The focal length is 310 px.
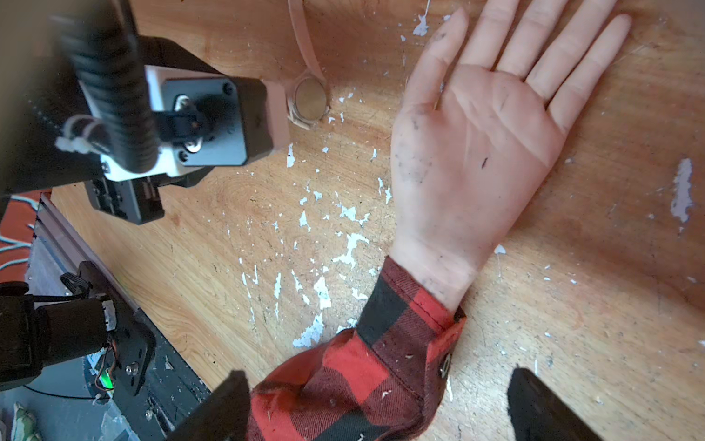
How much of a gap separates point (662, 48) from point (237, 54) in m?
0.329

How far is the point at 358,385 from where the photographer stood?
0.173 m

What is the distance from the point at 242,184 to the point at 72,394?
0.429 metres

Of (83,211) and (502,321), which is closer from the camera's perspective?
(502,321)

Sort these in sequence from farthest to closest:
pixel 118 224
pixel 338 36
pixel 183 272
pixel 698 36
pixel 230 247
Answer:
1. pixel 118 224
2. pixel 183 272
3. pixel 230 247
4. pixel 338 36
5. pixel 698 36

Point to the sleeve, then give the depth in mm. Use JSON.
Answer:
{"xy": [354, 396], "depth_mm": 174}

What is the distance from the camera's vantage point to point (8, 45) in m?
0.114

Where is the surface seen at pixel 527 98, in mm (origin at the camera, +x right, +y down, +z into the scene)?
(91, -59, 153)

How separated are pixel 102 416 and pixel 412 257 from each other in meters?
0.490

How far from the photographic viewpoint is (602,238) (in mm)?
153

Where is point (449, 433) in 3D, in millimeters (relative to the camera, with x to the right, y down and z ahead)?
(62, 124, 195)

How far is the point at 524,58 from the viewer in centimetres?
15.6

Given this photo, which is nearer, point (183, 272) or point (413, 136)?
point (413, 136)

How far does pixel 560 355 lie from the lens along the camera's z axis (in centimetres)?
16.3

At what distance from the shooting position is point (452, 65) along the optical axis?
16.9 centimetres

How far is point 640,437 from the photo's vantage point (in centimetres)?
14.4

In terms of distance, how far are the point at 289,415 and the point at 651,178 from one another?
0.224 m

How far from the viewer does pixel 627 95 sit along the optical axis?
0.483 feet
